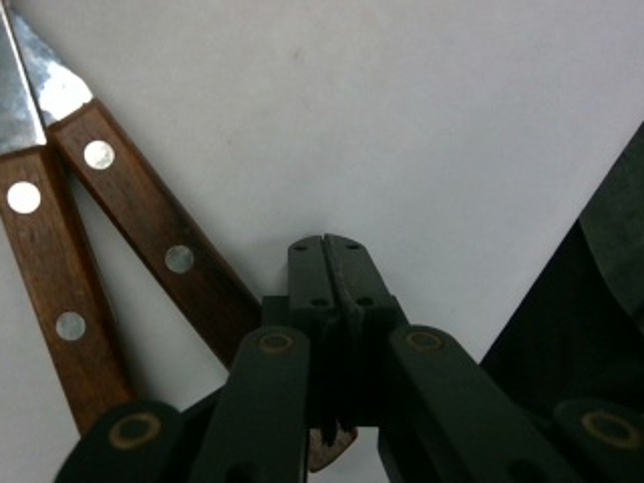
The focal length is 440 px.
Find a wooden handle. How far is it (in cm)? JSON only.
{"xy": [212, 296], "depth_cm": 9.5}
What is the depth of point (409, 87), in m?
0.11
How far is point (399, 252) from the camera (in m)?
0.12
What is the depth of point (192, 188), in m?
0.10
